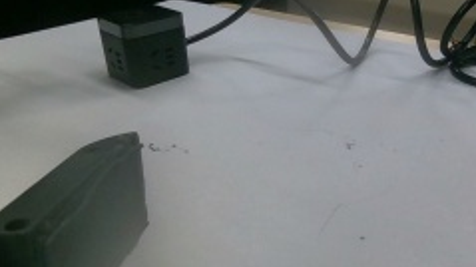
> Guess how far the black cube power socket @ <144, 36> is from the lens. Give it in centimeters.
36
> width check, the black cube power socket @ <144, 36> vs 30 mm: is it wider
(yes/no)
Yes.
